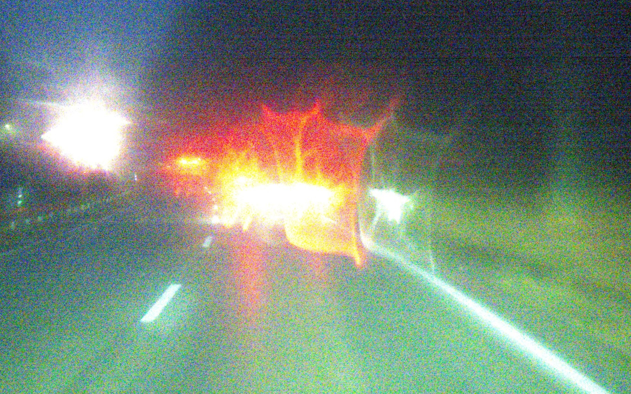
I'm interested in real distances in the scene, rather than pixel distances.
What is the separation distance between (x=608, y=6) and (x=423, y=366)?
17258 mm

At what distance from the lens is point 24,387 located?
8.95 m

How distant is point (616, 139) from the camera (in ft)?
83.6

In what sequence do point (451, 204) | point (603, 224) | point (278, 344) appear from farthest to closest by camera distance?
point (451, 204)
point (603, 224)
point (278, 344)

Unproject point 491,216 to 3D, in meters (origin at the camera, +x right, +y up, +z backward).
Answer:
(3.90, -0.43, -26.92)

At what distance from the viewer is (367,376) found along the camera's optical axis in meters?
9.23

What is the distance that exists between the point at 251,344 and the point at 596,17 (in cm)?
1444

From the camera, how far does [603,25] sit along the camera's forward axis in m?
22.8

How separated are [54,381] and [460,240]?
1687cm

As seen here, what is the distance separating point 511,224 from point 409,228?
5471mm

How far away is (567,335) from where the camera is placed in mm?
11253

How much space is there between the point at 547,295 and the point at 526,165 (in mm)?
21879

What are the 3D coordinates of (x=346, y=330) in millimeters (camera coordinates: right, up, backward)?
(302, -1303, -11970)

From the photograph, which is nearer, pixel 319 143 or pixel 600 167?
pixel 600 167

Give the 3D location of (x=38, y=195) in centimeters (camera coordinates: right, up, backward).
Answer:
(-672, 3, -2947)

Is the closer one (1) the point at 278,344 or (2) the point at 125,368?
(2) the point at 125,368

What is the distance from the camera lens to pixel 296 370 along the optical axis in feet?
31.5

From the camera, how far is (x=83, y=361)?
10.2 metres

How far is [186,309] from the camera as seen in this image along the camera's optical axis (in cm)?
1386

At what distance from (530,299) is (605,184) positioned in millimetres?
11684

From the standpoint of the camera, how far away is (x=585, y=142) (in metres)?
23.7

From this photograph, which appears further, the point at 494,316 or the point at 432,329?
the point at 494,316

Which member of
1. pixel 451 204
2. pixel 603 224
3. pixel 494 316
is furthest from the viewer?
pixel 451 204
